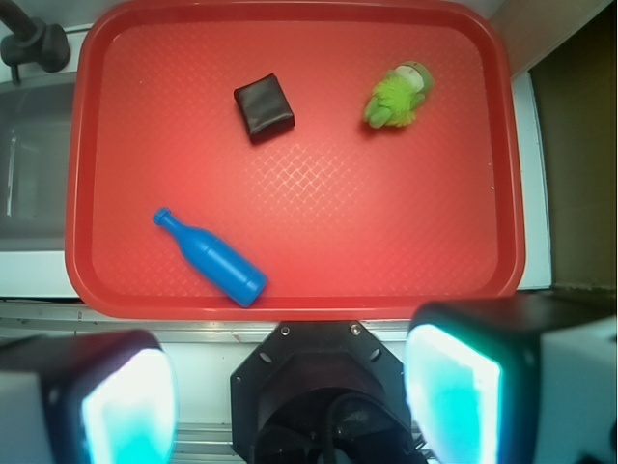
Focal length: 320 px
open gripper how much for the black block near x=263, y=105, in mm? It's about 43 mm across.
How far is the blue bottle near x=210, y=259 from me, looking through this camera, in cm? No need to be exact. 27 cm from the camera.
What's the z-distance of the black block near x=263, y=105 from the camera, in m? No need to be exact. I'd estimate 0.28 m.
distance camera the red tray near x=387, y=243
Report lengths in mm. Looks like 292 mm.
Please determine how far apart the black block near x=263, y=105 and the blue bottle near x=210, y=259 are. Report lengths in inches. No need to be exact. Close to 6 in.
